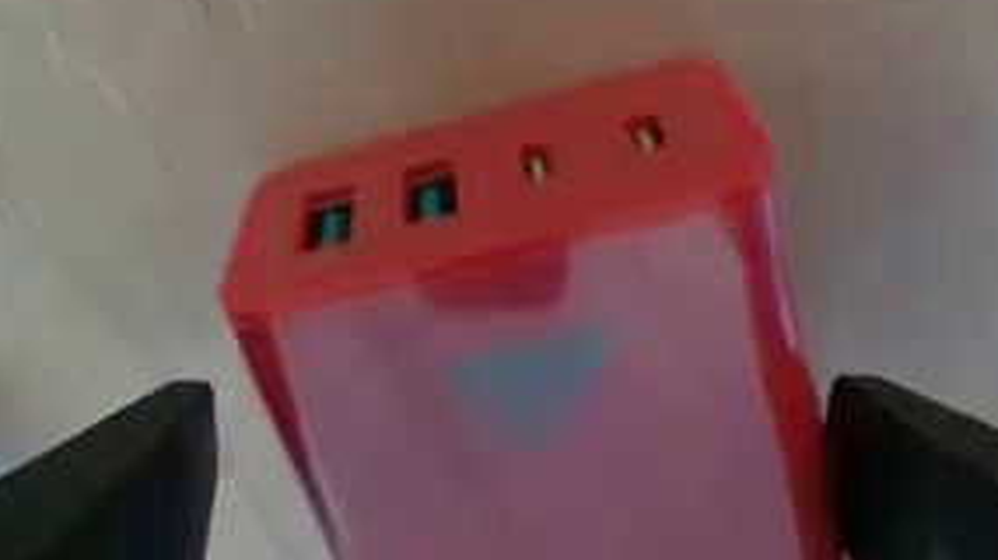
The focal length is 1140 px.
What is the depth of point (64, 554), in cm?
7.2
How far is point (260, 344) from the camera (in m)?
0.091
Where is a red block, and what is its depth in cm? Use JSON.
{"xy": [523, 341], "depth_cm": 9.0}
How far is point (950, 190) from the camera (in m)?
0.113
